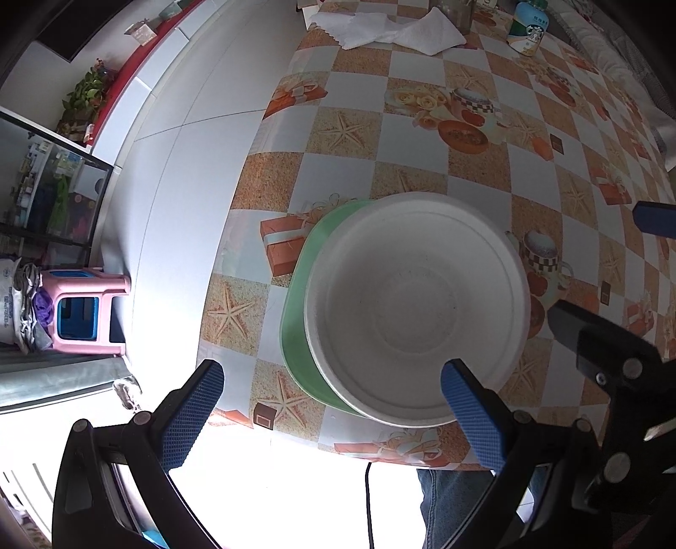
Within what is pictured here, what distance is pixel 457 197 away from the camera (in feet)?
0.66

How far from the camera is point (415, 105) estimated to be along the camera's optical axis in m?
0.21

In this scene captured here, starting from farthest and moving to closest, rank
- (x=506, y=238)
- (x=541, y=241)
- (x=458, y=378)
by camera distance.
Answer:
1. (x=541, y=241)
2. (x=506, y=238)
3. (x=458, y=378)

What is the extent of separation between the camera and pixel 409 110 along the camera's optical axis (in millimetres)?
215

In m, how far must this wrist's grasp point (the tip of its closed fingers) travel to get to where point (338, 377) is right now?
0.02

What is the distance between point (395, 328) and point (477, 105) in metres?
0.26

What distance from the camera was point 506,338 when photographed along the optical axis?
13.4 centimetres

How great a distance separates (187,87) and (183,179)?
75.2 centimetres

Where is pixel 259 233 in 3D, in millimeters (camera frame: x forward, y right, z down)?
(230, -67, -51)

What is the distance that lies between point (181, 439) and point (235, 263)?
186mm

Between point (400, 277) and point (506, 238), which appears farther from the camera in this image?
point (400, 277)

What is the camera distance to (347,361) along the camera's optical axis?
154 mm

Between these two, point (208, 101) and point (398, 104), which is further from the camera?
point (208, 101)

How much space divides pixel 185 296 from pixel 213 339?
34.61 inches

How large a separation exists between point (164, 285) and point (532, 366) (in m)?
1.22

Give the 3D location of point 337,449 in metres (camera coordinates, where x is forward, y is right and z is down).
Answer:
(0.205, 0.005, 0.144)

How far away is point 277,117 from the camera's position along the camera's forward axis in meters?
0.24

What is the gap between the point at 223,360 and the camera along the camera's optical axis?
230 millimetres

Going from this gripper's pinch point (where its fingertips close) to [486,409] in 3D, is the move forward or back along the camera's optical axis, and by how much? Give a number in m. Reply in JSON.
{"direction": "back", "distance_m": 0.061}

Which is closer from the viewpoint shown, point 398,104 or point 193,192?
point 398,104

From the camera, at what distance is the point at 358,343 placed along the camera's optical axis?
0.17 metres

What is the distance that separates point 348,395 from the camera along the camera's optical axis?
141 mm

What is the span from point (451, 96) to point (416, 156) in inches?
4.17

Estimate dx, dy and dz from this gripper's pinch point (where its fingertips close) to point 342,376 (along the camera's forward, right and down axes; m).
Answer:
(0.015, 0.006, 0.015)

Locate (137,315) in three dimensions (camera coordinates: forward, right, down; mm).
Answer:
(1010, -944, 124)

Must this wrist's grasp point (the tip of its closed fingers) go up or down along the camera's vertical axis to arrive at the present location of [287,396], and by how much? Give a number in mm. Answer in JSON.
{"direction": "down", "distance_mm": 59}

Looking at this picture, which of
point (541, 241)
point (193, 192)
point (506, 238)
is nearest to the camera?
point (506, 238)
